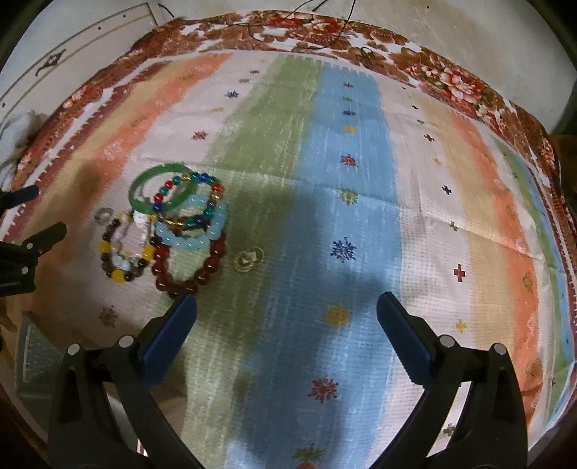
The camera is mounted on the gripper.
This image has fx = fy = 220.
the point at (269, 257) depth from viewpoint:
18.3 centimetres.
the point at (99, 246) distance from lens:
16.5 centimetres.
the point at (269, 257)–the point at (364, 113) distance:
28.0 centimetres.
the point at (364, 113) distance from lens:
30.3 centimetres.
more distant of the point at (276, 331) / the point at (168, 183):
The point at (168, 183).
further back: the point at (303, 337) or the point at (326, 165):
The point at (326, 165).
spatial distance the point at (326, 165) to the point at (99, 246):
26.3 centimetres.
